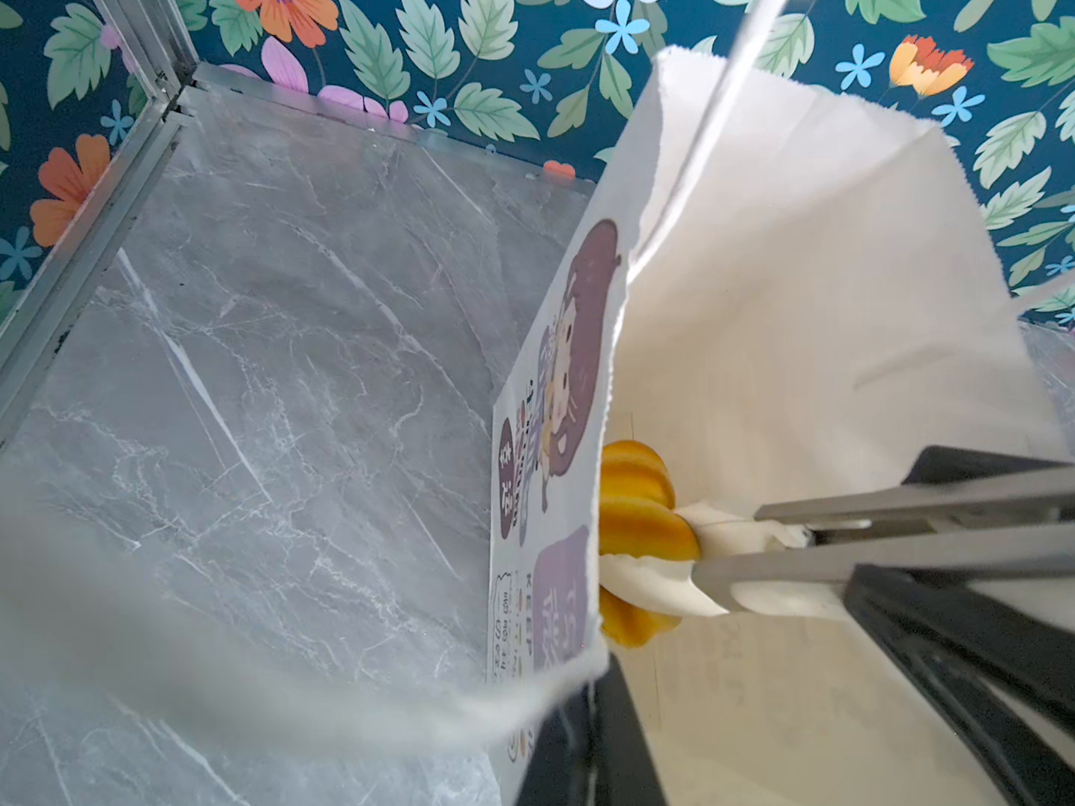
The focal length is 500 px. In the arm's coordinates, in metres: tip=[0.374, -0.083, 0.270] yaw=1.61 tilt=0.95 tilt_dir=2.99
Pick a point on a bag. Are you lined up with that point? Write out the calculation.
Bag: at (825, 261)
Spot straight below the gripper: (480, 671)
Error right in the picture ≈ 0.100 m
Error up in the picture ≈ 0.133 m
Picture right, in the arm's axes = (cos(yaw), sin(yaw)) = (cos(1.61), sin(1.61)) = (-0.039, 0.999)
Picture up, in the arm's axes = (-sin(yaw), cos(yaw)) = (-0.999, -0.039)
Move = error right × picture right + error up × picture up = 0.100 × (-0.039, 0.999) + 0.133 × (-0.999, -0.039) = (-0.137, 0.095) m
New position = tip + move = (0.374, -0.083) + (-0.137, 0.095) = (0.237, 0.012) m
Length of the move = √((-0.137)² + 0.095²) = 0.167 m
Lined up (within 0.02 m)? 0.167 ≥ 0.02, so no
